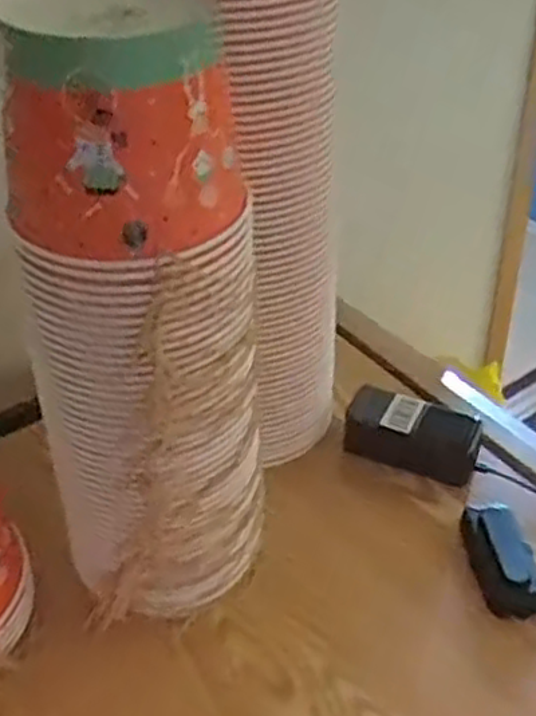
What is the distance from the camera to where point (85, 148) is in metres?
0.482

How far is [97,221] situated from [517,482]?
0.501 m

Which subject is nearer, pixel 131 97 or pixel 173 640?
pixel 131 97

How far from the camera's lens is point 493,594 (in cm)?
71.8

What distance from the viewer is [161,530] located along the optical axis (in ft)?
2.161

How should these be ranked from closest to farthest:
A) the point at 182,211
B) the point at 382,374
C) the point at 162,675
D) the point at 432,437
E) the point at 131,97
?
the point at 131,97, the point at 182,211, the point at 162,675, the point at 432,437, the point at 382,374

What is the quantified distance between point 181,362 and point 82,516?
0.684 feet

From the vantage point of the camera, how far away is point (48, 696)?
0.657 metres

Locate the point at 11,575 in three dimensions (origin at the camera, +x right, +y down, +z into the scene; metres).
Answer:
(-0.193, 0.164, 0.681)

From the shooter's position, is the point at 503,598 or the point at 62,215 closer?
the point at 62,215

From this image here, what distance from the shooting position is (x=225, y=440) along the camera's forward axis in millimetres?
648

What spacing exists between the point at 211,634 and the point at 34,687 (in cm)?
13.4

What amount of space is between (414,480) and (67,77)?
526mm

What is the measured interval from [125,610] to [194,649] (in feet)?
0.220

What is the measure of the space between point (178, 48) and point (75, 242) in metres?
0.131

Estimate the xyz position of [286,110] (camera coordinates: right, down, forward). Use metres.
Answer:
(0.013, -0.183, 0.623)

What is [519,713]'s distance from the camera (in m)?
0.651

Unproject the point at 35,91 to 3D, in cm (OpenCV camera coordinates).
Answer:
(-12.8, -14.7, 47.3)

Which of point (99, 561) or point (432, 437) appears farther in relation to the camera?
point (432, 437)

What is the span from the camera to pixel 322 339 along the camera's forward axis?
81.3cm

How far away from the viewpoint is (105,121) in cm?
47.5

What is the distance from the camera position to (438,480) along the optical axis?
32.61 inches

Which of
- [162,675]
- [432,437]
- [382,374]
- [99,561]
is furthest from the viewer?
[382,374]
